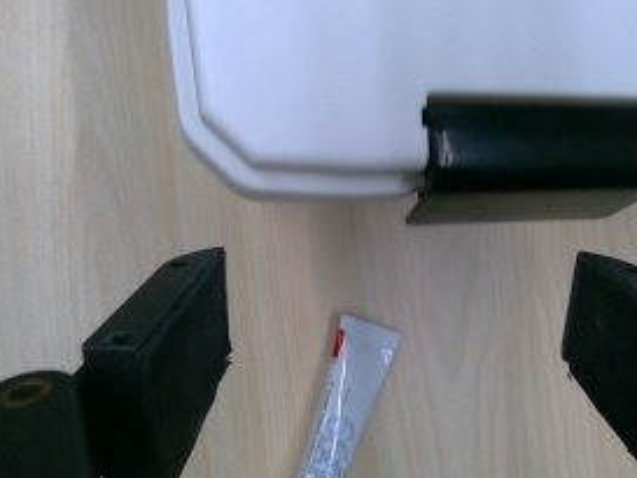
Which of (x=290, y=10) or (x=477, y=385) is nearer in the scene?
(x=290, y=10)

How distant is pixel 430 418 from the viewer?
0.883 feet

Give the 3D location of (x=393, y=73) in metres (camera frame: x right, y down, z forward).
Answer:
(0.017, -0.037, 0.114)

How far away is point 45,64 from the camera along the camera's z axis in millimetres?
237

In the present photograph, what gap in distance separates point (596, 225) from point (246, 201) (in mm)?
198

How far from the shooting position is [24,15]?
9.26 inches

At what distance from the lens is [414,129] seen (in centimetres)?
11.5

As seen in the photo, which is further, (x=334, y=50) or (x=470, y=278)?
(x=470, y=278)

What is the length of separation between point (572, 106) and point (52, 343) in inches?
9.22

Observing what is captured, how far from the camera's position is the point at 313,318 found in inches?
10.18

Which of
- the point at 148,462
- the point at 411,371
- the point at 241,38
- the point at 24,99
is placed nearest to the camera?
the point at 148,462

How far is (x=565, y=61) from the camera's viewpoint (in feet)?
0.40

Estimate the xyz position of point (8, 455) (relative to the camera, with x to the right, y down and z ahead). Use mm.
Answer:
(-32, 23, 54)

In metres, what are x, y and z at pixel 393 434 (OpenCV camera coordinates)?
(0.040, 0.104, 0.266)

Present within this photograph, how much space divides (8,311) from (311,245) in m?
0.14

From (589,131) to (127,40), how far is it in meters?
0.21

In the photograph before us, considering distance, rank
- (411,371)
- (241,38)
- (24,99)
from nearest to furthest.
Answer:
(241,38) < (24,99) < (411,371)

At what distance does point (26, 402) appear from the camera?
63 mm

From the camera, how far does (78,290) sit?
241 millimetres

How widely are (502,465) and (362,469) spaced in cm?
8.1

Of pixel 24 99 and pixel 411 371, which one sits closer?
pixel 24 99

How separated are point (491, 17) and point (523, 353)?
211mm

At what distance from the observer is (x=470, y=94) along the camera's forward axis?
0.383ft
